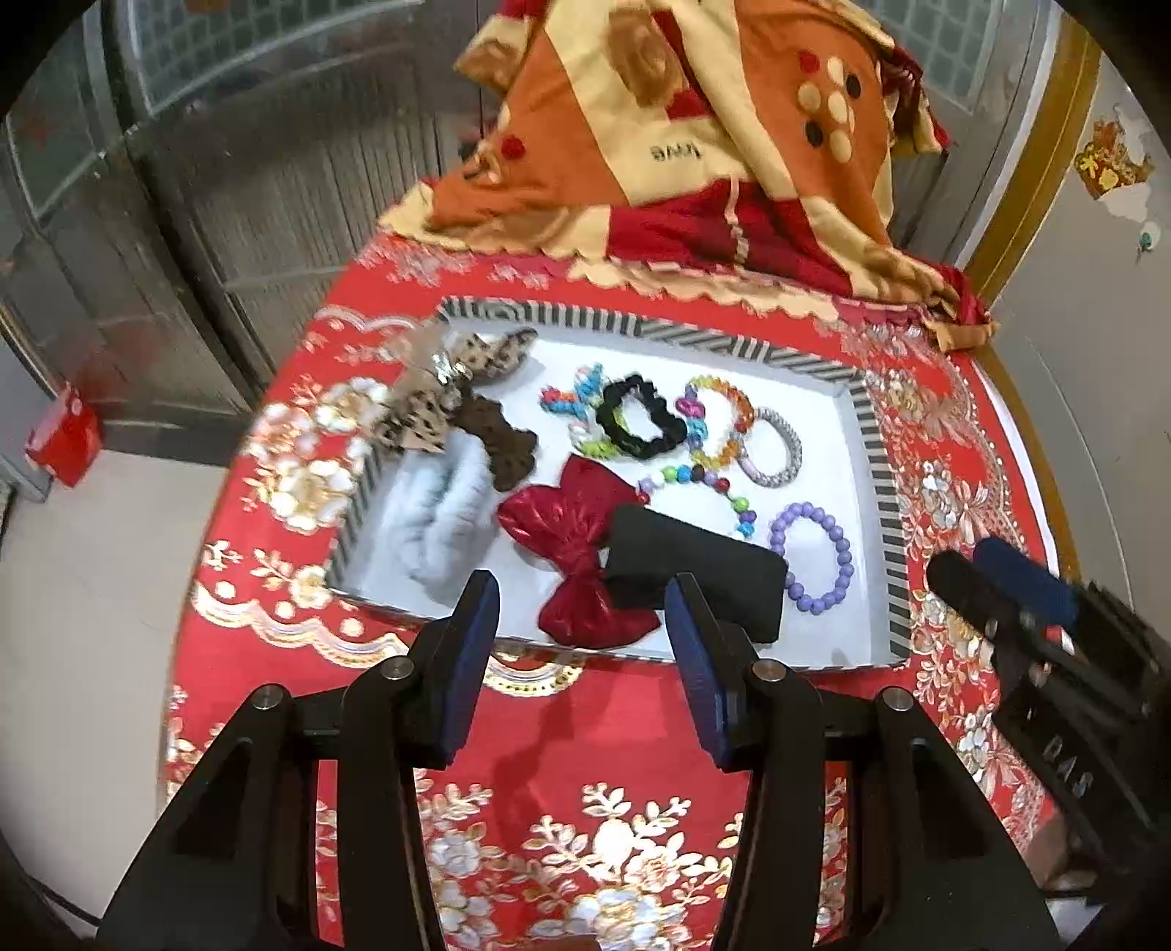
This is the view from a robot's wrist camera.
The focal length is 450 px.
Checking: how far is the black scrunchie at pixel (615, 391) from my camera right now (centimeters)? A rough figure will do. 30 cm
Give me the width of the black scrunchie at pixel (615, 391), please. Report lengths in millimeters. 60 mm
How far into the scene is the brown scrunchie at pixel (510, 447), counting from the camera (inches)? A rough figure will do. 10 in
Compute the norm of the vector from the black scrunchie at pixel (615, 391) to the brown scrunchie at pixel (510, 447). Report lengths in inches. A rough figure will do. 3 in
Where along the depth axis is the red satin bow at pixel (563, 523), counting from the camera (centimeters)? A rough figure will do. 24 cm
